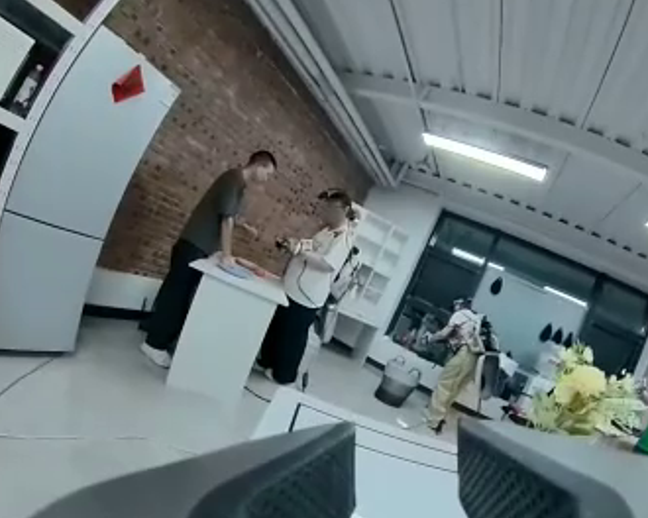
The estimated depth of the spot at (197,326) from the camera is 1.72 m.
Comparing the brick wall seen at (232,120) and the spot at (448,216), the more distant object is the spot at (448,216).
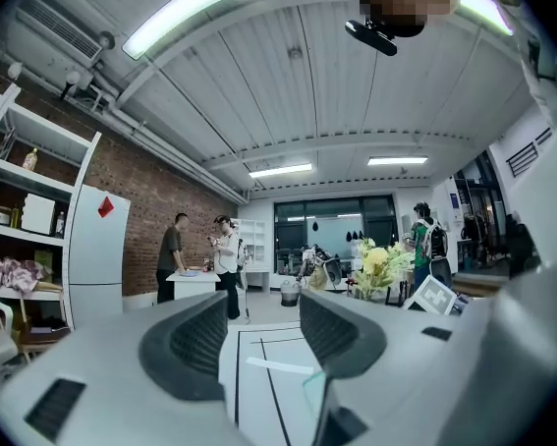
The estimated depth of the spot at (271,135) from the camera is 2.19 m.
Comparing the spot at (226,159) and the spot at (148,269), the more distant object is the spot at (226,159).
